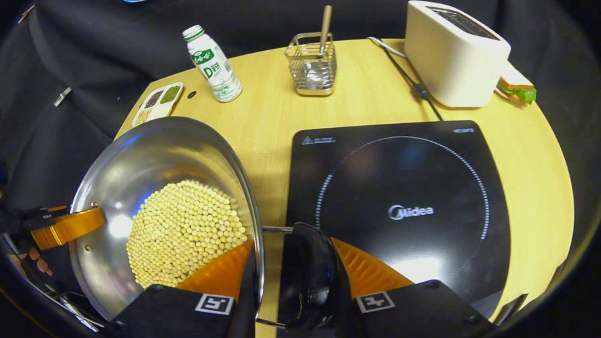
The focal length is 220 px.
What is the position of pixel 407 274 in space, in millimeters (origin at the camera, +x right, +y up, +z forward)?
(108, -124, 175)

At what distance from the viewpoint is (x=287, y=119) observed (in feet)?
1.25

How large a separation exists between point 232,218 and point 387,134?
21.7 cm

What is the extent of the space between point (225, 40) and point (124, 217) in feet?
2.20

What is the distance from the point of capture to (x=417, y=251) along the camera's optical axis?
0.605 ft

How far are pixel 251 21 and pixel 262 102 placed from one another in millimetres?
381

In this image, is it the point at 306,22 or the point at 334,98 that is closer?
the point at 334,98

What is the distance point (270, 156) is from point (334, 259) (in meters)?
0.25

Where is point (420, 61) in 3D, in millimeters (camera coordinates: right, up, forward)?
(242, 231, 327)

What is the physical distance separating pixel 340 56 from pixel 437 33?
0.886ft

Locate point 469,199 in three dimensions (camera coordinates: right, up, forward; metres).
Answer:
(0.195, -0.046, 0.191)

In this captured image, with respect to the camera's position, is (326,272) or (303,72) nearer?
(326,272)

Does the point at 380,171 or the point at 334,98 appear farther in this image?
the point at 334,98

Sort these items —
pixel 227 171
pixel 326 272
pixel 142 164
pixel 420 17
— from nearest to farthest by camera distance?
pixel 326 272
pixel 227 171
pixel 142 164
pixel 420 17

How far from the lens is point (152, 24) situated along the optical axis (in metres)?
0.42

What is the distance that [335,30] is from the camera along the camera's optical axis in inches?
21.50

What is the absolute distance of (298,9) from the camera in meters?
0.48

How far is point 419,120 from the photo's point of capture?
0.32m

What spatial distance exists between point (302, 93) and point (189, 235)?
1.115 feet

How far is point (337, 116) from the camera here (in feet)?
1.18

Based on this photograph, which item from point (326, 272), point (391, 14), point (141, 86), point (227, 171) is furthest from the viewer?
point (141, 86)

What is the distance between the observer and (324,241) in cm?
13.2

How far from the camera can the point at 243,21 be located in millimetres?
508
